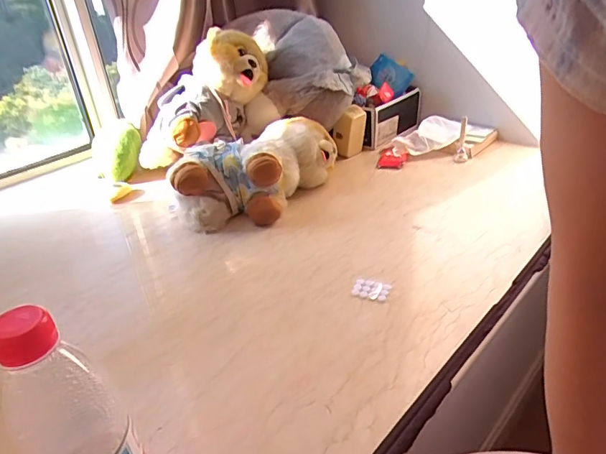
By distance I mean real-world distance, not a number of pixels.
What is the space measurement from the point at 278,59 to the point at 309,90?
3.34 inches

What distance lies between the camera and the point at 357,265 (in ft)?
2.08

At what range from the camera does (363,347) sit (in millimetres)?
506

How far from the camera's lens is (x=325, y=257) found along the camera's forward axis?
66.0cm

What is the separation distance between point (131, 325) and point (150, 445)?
0.18m

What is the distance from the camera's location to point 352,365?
1.593 ft

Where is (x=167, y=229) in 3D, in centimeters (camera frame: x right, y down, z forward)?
(-22.6, 0.4, 77.4)

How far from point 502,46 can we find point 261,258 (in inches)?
31.39

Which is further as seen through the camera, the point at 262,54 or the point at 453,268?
the point at 262,54

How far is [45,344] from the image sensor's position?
0.25 metres

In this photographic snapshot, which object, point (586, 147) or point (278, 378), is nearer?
point (586, 147)

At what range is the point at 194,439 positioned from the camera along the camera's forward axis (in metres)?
0.43

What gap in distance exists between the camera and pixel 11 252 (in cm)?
71.5

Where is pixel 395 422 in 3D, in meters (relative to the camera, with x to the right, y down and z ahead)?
(0.085, 0.179, 0.423)

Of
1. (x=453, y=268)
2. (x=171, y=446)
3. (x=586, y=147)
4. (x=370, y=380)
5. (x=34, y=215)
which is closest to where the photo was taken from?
(x=586, y=147)

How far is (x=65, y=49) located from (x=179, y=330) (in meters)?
0.60

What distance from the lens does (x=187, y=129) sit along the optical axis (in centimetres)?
79.4

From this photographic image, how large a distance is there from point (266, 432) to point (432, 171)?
0.58 m

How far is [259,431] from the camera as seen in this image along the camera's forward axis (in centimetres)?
42.9

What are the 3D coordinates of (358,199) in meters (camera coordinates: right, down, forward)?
(0.096, -0.048, 0.801)

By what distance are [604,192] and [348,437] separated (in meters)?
0.29

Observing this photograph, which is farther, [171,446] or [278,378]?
[278,378]

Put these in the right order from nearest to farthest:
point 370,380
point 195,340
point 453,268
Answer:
point 370,380 < point 195,340 < point 453,268
